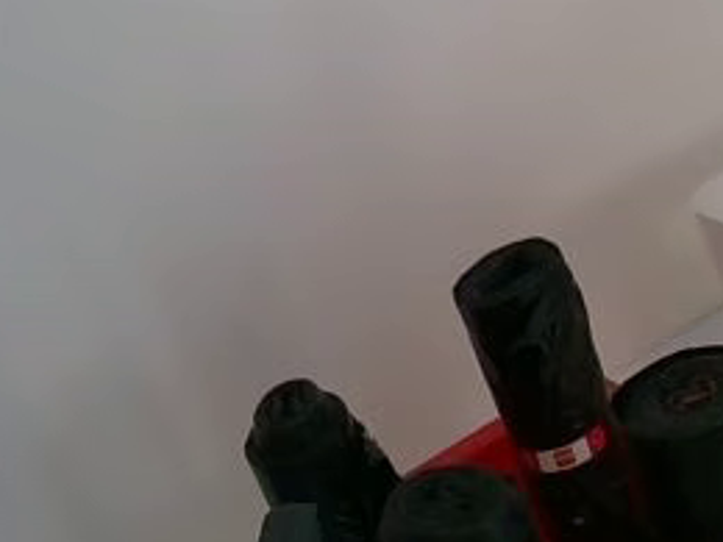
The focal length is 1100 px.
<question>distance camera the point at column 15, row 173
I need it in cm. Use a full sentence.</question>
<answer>The point at column 15, row 173 has a depth from the camera of 48.3 centimetres.</answer>
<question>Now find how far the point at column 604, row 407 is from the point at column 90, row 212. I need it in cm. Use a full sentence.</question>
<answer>The distance separating the point at column 90, row 212 and the point at column 604, row 407 is roughly 23.8 centimetres.</answer>
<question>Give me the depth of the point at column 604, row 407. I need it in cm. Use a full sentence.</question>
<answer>The point at column 604, row 407 lies at roughly 42.5 centimetres from the camera.</answer>
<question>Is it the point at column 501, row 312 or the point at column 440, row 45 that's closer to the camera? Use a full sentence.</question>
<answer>When the point at column 501, row 312 and the point at column 440, row 45 are compared by distance to the camera, the closer is the point at column 501, row 312.</answer>
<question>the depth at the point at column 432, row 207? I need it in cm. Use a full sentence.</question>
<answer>From the viewpoint of this photo, the point at column 432, row 207 is 56.1 centimetres away.</answer>
